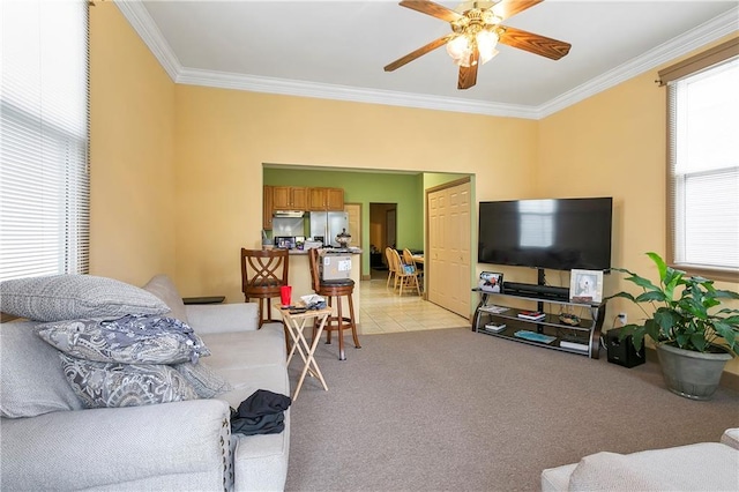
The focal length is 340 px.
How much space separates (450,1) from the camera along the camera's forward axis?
2533 mm

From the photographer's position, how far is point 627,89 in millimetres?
3596

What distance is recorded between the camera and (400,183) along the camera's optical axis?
31.2 ft

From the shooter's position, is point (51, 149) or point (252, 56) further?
point (252, 56)

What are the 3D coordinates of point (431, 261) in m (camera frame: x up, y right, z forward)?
(-0.29, 1.15, 6.35)

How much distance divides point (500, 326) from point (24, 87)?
4516 mm

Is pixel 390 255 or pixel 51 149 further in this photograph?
pixel 390 255

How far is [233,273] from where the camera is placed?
3861 millimetres

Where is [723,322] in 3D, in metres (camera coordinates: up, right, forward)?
(-0.54, 2.50, 2.40)

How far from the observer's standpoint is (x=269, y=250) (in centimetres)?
340

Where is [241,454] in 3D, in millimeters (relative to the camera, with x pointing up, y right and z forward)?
(-727, -445, 1187)

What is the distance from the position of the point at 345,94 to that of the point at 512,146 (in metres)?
2.42

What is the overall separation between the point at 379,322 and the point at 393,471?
3178 mm

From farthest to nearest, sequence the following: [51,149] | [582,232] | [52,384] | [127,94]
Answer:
1. [582,232]
2. [127,94]
3. [51,149]
4. [52,384]

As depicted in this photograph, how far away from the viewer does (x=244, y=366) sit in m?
2.02

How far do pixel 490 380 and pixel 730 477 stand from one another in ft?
6.68

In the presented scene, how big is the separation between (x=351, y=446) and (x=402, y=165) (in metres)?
3.27

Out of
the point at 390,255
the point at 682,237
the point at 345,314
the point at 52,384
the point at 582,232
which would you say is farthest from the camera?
the point at 390,255

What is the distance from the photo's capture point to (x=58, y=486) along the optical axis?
1.01m

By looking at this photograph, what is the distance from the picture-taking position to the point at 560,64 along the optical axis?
139 inches

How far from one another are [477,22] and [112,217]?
2.71 m

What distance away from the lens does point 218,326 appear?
2.72m

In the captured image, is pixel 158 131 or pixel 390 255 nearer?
pixel 158 131
